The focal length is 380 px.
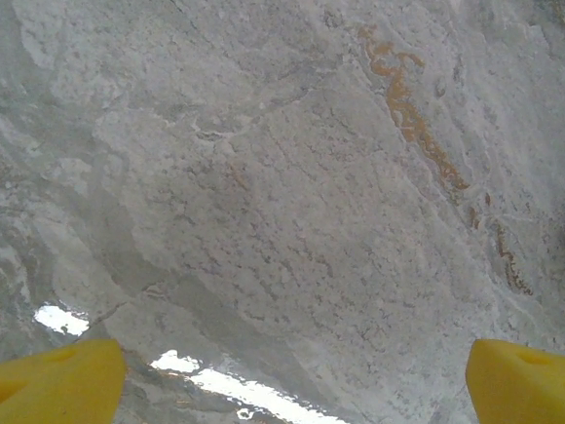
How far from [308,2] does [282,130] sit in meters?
0.045

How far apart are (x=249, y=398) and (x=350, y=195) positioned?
0.265ft

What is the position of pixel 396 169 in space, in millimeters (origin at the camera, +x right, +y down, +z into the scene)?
(42, -16, 141)

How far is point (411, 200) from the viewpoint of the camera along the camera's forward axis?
143 millimetres

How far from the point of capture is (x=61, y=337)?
12.2 centimetres

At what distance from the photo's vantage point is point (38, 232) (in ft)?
0.390

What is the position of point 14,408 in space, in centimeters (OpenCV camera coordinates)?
(-4.3, 3.1, 6.0)

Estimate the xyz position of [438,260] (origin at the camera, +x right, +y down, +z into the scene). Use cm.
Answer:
(6.1, 1.9, 14.7)

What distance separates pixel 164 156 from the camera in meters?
0.125

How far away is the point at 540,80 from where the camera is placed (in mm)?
152

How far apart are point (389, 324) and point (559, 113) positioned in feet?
0.366

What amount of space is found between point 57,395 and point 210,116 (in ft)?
0.291

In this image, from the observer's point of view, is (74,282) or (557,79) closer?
(74,282)

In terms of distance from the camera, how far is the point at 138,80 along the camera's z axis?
122mm

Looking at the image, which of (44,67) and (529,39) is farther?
(529,39)

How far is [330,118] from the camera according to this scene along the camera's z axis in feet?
0.444

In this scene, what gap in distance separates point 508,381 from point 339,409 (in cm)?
8.1

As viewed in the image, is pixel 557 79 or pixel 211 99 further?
pixel 557 79

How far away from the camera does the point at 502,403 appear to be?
7.8cm

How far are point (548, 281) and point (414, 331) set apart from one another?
6.5cm

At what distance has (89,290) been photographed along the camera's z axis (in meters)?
0.123
